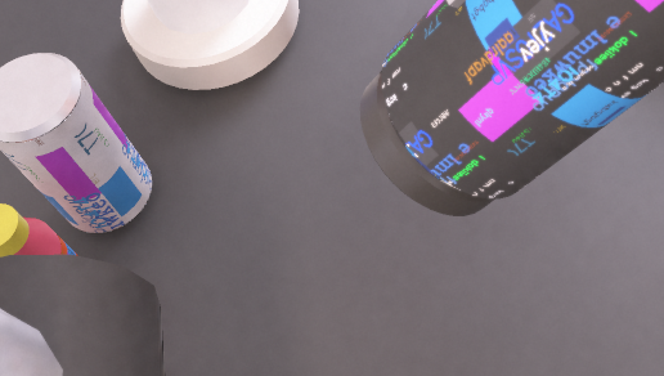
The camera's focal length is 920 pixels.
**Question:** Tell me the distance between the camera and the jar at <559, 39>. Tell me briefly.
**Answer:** It's 26.5 cm away.

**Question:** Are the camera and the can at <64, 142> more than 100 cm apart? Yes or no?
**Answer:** no

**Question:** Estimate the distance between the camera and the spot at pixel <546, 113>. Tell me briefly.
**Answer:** Maybe 28.3 cm.

